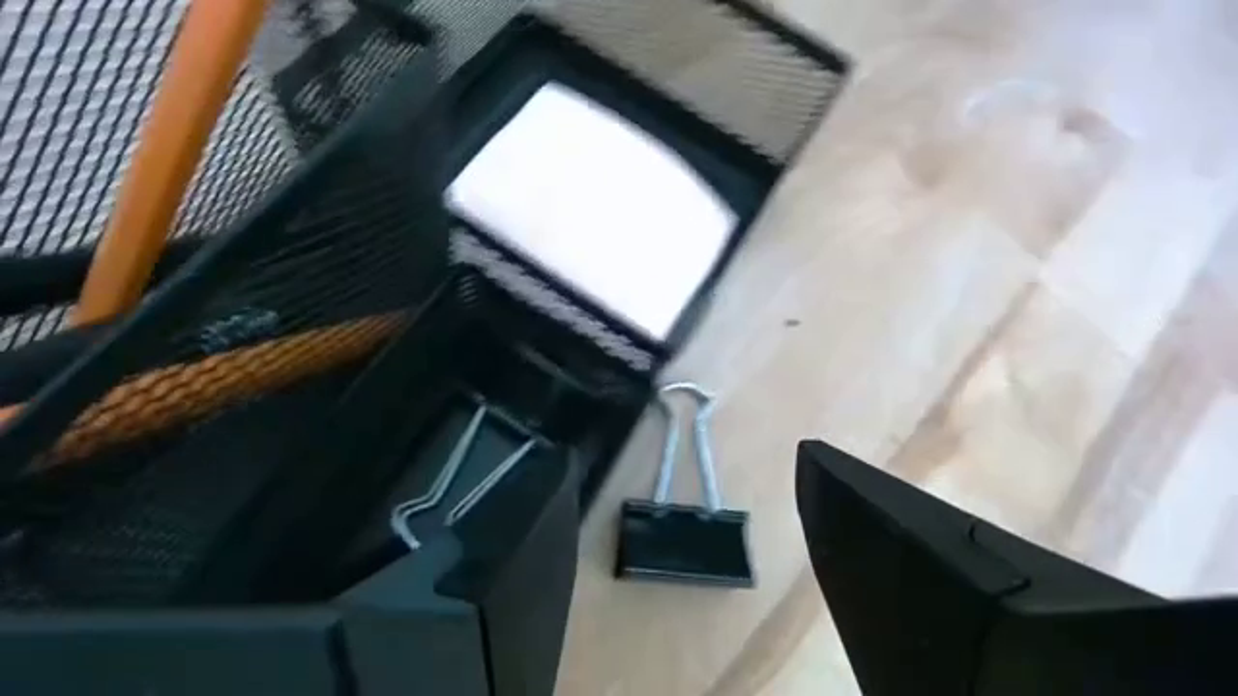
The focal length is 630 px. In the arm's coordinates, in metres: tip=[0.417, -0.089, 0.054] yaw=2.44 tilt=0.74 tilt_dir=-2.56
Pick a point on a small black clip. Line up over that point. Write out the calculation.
Small black clip: at (681, 521)
Going straight down, the gripper lands at: (604, 504)
Offset right in the image ≈ 0.019 m
Offset up in the image ≈ -0.004 m
Image right, in the arm's axes = (cos(yaw), sin(yaw)) = (cos(2.44), sin(2.44)) = (-0.764, 0.645)
Image up, in the arm's axes = (-sin(yaw), cos(yaw)) = (-0.645, -0.764)
Move = offset right · image right + offset up · image up = 0.019 · (-0.764, 0.645) + (-0.004) · (-0.645, -0.764) = (-0.012, 0.015) m
New position = tip + move = (0.417, -0.089) + (-0.012, 0.015) = (0.405, -0.074) m
Length of the move = √((-0.012)² + 0.015²) = 0.019 m
Lined up to begin with (within 0.02 m)? 0.019 < 0.02, so yes
